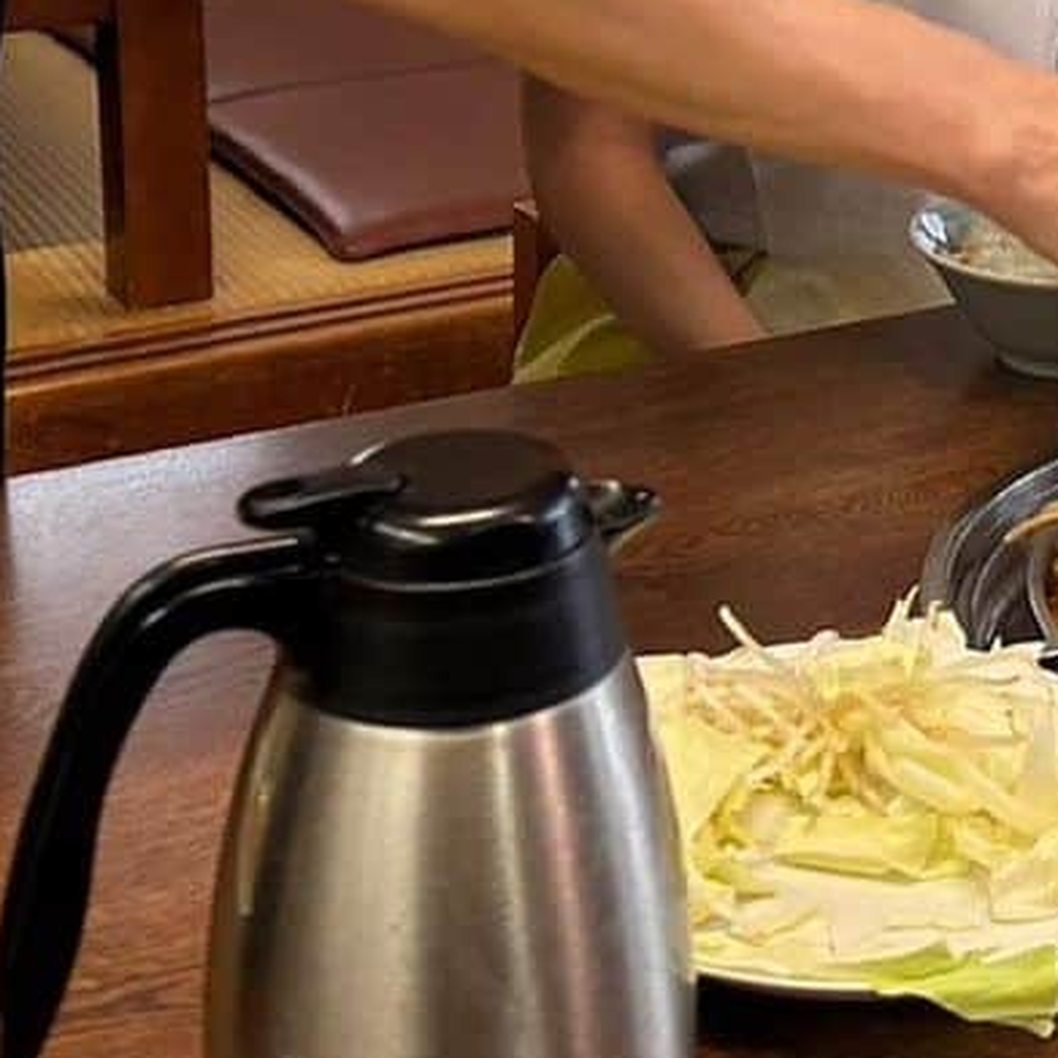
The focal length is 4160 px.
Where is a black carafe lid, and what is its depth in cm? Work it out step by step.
Location: (447, 580)
Edge pixels: (244, 518), (623, 631)
Size in the image = √((623 - 244)² + (631 - 518)²) = 395 px
True size ≈ 10.4 cm
Distance = focal length × true size / size in the image = 4160 × 10.4 / 395 = 109.5 cm
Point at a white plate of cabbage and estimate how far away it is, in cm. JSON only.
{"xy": [913, 813], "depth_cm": 127.3}
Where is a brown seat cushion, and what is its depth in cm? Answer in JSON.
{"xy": [353, 106], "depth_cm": 341.1}
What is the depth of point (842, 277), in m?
2.042
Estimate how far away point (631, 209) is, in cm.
198.0
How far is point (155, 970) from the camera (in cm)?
122.5
